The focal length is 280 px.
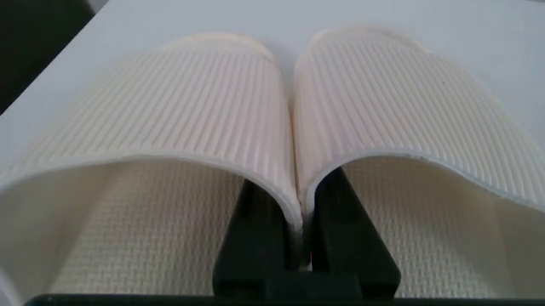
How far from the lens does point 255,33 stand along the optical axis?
0.33m

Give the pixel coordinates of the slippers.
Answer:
(213,110)
